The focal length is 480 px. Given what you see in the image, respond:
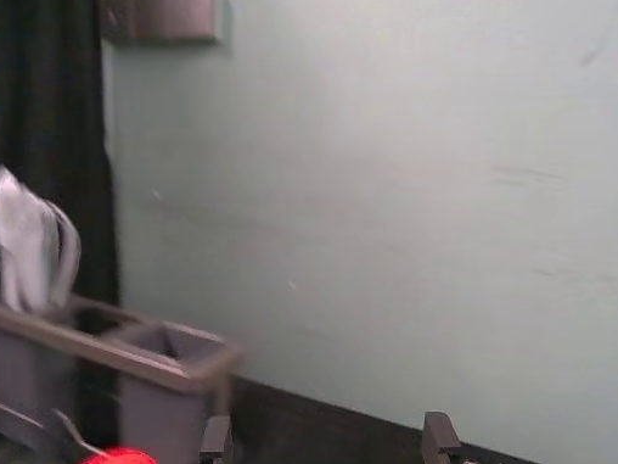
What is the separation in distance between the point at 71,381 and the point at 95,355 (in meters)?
0.11

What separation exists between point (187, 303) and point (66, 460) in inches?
23.04

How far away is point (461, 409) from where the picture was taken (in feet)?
2.64

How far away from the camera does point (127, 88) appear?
3.206 ft

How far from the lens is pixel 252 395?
573mm

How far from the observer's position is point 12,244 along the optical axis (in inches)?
14.53

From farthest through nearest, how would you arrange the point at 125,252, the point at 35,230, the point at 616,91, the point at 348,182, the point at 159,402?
the point at 125,252 → the point at 348,182 → the point at 616,91 → the point at 35,230 → the point at 159,402

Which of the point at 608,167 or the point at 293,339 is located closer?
the point at 608,167

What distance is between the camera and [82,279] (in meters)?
1.00

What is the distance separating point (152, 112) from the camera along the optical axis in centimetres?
96.2

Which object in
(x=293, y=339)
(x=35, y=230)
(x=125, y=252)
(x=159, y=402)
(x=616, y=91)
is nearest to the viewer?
(x=159, y=402)

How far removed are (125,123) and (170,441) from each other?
32.56 inches

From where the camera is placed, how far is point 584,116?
677 mm

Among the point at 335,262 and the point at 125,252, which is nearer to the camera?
the point at 335,262

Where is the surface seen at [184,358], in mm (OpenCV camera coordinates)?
(-92, 93, 346)

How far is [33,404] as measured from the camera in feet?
1.20

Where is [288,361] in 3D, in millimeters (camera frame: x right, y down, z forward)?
(-39, 252, 922)

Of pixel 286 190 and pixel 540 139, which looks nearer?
pixel 540 139

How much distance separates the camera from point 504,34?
70.2cm

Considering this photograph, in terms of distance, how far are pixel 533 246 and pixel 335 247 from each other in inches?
12.47

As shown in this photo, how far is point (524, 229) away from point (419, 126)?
22.6 centimetres

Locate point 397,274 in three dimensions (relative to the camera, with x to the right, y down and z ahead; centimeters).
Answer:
(14.9, 7.3, 81.5)

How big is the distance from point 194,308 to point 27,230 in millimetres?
642
